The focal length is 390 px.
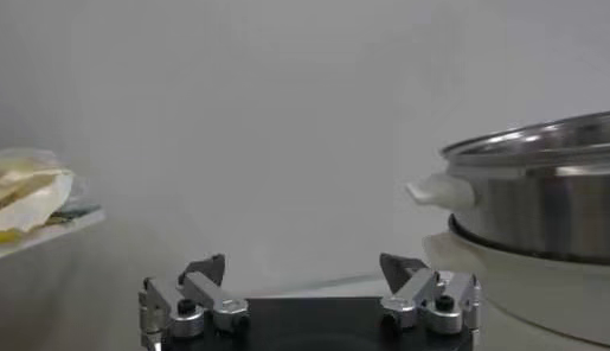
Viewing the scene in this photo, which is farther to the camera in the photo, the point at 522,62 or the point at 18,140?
the point at 18,140

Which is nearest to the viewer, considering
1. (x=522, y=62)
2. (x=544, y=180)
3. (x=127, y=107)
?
(x=544, y=180)

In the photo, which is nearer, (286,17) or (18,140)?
(286,17)

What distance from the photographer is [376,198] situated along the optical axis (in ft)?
2.186

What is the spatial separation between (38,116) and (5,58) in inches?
4.89

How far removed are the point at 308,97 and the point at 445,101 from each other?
22.3 cm

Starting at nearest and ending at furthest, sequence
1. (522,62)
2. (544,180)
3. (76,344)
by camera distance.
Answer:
(544,180) < (522,62) < (76,344)

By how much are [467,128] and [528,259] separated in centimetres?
40.1

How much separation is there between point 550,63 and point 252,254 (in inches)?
22.63

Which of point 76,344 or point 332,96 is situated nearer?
point 332,96

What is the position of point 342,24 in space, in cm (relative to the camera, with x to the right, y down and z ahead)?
(6.1, -24.7, 63.7)

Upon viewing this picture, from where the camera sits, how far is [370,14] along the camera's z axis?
63.3 centimetres

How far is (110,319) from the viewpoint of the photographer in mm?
723

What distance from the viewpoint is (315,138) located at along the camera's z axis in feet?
2.170

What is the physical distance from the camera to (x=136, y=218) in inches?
27.48

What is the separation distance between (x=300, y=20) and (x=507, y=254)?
0.494 metres

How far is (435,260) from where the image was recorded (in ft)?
1.210

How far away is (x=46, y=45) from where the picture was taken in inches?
26.60

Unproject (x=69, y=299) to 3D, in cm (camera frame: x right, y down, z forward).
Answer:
(-45.5, 23.9, 72.4)

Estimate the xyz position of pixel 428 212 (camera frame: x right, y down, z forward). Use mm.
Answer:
(205, 62, 663)

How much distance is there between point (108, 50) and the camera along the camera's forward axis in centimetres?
66.9

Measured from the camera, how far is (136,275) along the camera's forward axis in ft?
2.328

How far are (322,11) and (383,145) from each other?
0.793 ft
